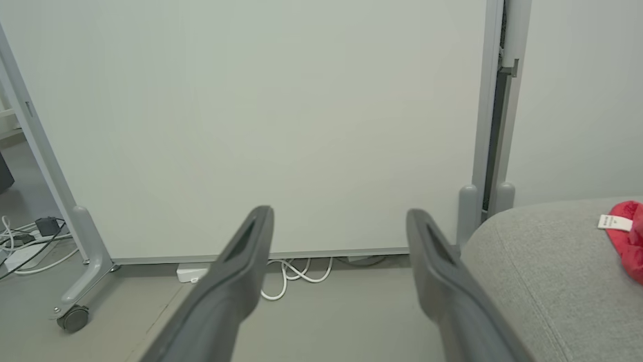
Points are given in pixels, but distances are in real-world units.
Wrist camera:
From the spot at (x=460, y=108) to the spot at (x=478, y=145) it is 9.3 cm.
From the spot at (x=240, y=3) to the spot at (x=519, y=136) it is 60.7 cm.
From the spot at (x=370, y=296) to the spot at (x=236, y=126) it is 49.5 cm.
